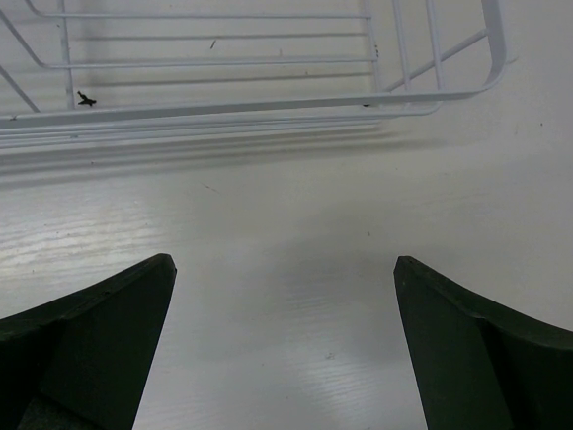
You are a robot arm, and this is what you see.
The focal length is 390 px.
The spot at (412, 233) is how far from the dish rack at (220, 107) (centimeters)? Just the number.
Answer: 18.4
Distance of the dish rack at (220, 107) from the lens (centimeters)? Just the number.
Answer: 15.2
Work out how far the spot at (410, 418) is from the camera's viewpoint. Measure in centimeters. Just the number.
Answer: 27.2
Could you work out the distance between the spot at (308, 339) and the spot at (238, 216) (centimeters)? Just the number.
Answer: 9.6
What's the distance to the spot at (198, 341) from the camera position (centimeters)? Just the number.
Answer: 25.1
